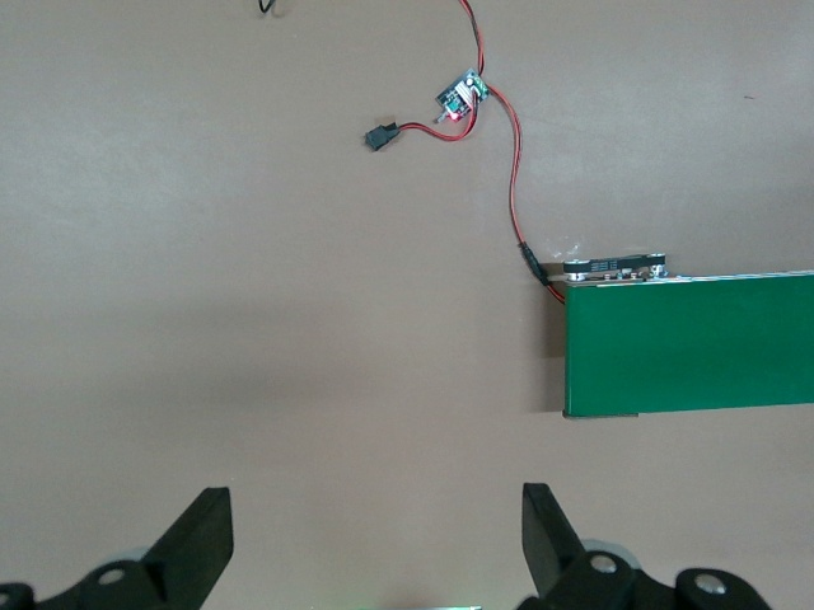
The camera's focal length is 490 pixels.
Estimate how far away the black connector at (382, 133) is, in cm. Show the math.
True size ≈ 3.9 cm
Edges: (367, 145), (395, 125)
Size in pixels = √((395 - 367)² + (145 - 125)²) = 34 px
Depth = focal length · true size / size in pixels = 490 · 3.9 / 34 = 56.2 cm
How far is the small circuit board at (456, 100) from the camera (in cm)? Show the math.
True size ≈ 5.8 cm
Edges: (440, 115), (481, 79)
Size in pixels = √((481 - 440)² + (115 - 79)²) = 55 px
Depth = focal length · true size / size in pixels = 490 · 5.8 / 55 = 51.7 cm
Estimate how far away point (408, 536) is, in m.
0.665
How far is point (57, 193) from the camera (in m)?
0.573
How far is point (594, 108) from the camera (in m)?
0.556
